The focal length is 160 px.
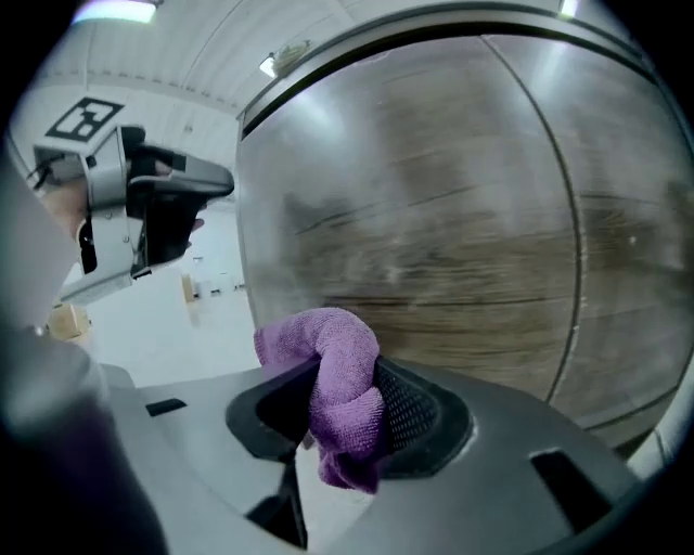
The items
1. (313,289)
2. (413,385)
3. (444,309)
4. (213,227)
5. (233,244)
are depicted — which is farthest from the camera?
(233,244)

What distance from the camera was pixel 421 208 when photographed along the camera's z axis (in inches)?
4.38

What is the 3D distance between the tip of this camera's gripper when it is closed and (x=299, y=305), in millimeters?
93

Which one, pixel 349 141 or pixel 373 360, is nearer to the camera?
pixel 373 360

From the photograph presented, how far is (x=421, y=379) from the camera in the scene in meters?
0.07

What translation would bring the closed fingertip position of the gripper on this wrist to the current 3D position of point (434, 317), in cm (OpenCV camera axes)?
(7.4, -2.1, 1.1)

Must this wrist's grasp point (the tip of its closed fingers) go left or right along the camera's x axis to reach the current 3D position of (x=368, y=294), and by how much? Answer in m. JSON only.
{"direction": "right", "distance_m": 0.024}

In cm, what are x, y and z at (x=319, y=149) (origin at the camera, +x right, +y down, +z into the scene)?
(-3.0, -13.1, 14.3)

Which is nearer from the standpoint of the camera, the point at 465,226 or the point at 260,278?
the point at 465,226

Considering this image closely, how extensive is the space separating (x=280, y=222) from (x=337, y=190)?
0.272ft

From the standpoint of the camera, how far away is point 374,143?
0.12 meters

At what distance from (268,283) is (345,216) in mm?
140

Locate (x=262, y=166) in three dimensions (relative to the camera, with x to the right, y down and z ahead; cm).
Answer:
(-11.6, -15.0, 18.5)

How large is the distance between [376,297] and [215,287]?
4.92m

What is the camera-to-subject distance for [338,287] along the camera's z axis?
155 millimetres

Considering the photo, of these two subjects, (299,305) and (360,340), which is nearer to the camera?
(360,340)

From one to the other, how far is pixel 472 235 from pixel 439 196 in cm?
3.6

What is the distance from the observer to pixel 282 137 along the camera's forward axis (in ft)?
0.54

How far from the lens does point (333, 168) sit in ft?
0.46

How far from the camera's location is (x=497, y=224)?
0.286ft

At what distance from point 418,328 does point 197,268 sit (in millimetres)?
5030

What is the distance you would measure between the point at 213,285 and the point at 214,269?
45.0cm

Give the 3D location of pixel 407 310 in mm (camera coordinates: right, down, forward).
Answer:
(48, 28, 127)

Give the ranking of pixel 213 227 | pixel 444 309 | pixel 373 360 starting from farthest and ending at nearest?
pixel 213 227 → pixel 444 309 → pixel 373 360

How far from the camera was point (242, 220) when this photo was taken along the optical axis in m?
0.22

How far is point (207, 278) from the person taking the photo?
3520mm

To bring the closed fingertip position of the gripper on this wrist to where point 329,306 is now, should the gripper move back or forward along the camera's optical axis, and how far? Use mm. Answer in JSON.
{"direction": "forward", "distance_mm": 57}
